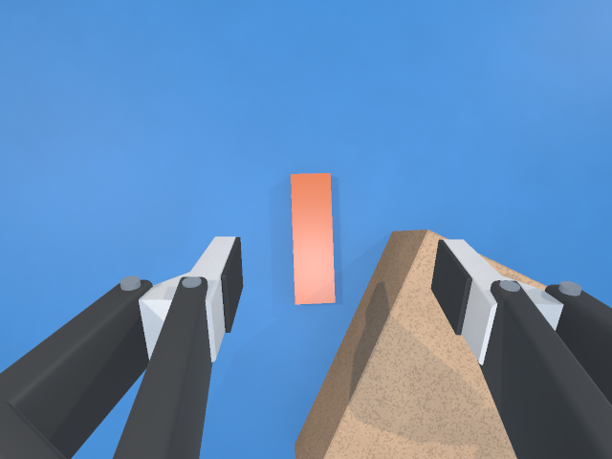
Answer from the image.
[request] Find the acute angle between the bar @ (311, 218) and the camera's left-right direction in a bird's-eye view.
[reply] 88°
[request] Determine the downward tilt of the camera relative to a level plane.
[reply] 87°
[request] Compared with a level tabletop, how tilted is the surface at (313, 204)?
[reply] 0°
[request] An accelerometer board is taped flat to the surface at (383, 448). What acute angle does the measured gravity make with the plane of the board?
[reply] 90°
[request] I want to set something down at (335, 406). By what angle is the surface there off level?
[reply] 90°
